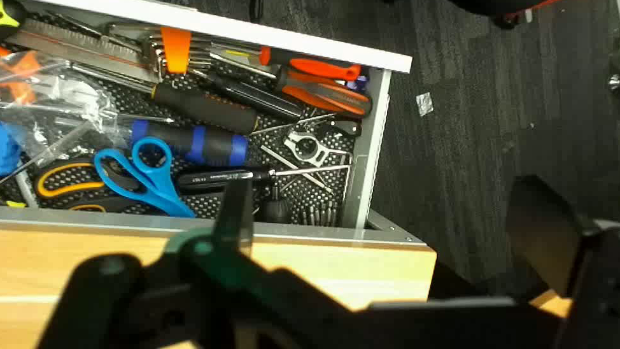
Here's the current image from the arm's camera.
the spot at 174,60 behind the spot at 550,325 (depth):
38 centimetres
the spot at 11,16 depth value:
41 centimetres
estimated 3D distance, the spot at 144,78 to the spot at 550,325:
45 centimetres
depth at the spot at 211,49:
48 centimetres
